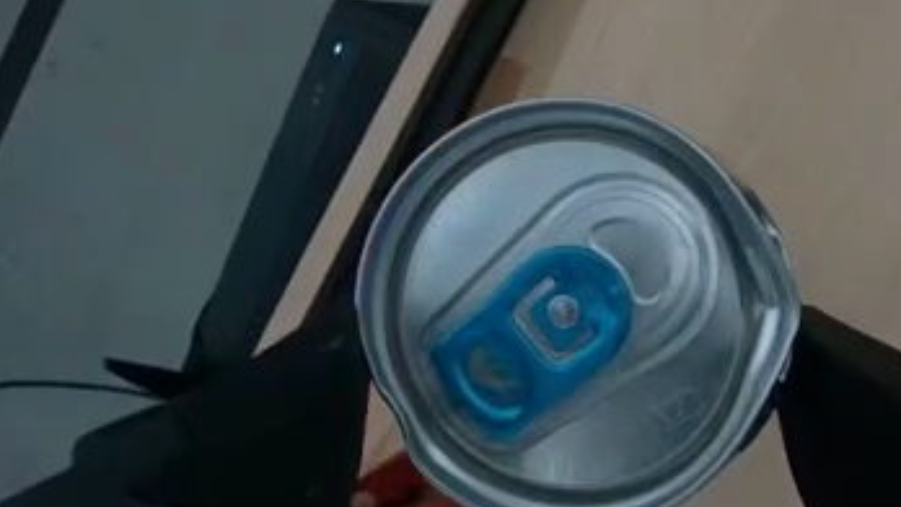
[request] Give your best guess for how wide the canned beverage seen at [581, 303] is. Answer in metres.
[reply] 0.051
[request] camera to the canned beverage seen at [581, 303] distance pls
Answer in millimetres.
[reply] 99
